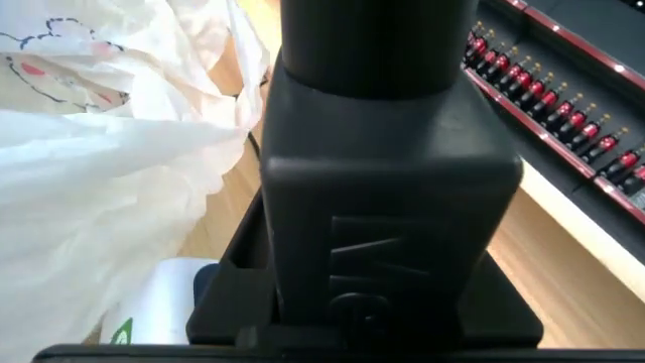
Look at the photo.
> The surface at (625, 191) farther than the surface at (104, 59) by?
(A) 1077.2 cm
(B) 111.8 cm
(C) 237.9 cm
(D) 506.2 cm
(B)
> Can you tell how far the bag at pixel (111, 151) is from the camera?
(A) 10.1 cm
(B) 18.8 cm
(C) 5.4 cm
(D) 34.9 cm
(A)
> What's the depth to the surface at (558, 208)?
(A) 6.3 cm
(B) 15.1 cm
(C) 23.4 cm
(D) 9.7 cm
(C)
> How far is the surface at (625, 37) from where the picture was taken?
(A) 39.3 cm
(B) 149.7 cm
(C) 76.7 cm
(D) 292.3 cm
(B)
> Which is the more faraway one, the surface at (67, 70) or the surface at (588, 82)?
(A) the surface at (588, 82)
(B) the surface at (67, 70)
(A)
> how far is the surface at (67, 70) from the surface at (558, 208) in real life
(A) 37.1 cm
(B) 77.4 cm
(A)
> Distance of the surface at (371, 322) from the lens?
(A) 3.7 cm
(B) 7.1 cm
(B)
